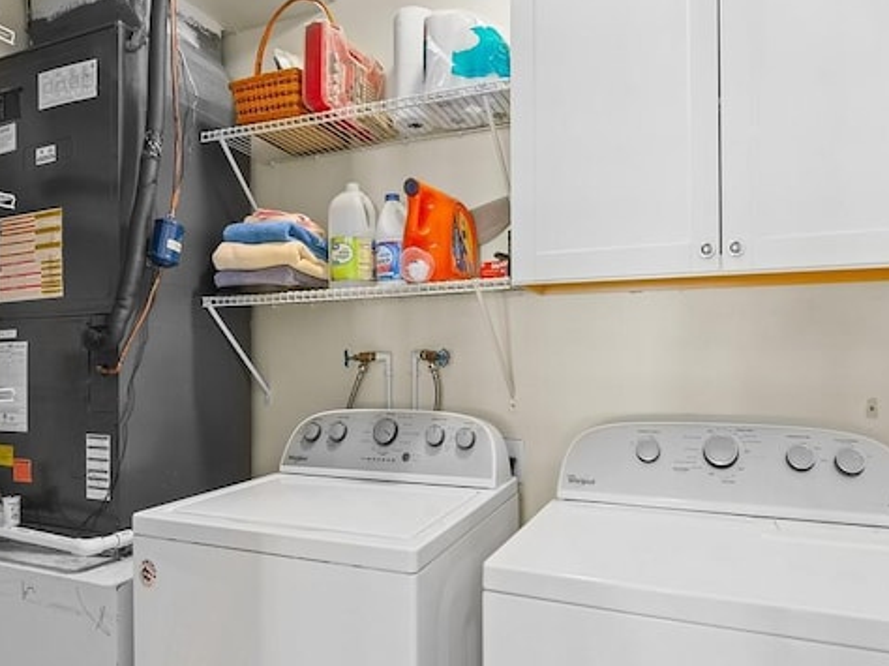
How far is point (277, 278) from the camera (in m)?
1.84
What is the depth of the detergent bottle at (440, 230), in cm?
169.7
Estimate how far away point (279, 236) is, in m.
1.82
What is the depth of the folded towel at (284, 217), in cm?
187.9
